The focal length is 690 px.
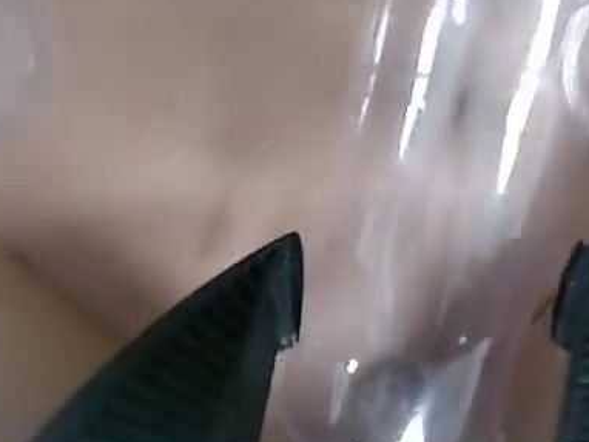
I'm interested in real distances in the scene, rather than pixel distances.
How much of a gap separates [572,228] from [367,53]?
63 mm

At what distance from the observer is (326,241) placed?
15.7 centimetres

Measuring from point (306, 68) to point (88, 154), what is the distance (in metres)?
0.051

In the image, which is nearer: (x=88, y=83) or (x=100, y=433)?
(x=100, y=433)

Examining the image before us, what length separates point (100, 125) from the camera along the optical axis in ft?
0.508

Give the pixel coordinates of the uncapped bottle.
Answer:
(457,128)

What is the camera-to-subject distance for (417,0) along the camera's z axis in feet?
0.475

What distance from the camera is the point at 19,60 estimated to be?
0.153 m

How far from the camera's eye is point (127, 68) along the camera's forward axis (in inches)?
6.00

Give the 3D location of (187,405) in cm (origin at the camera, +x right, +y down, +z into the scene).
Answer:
(-1.4, 2.5, 9.6)

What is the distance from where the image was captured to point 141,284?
0.161 m

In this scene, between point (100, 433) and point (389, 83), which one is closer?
point (100, 433)

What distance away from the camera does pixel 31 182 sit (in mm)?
158

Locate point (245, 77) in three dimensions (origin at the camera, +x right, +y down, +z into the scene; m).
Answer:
(-0.011, -0.031, 0.152)

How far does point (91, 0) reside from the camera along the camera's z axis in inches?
5.92

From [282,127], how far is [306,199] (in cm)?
1.7

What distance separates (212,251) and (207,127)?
0.028 m

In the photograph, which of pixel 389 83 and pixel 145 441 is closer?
pixel 145 441
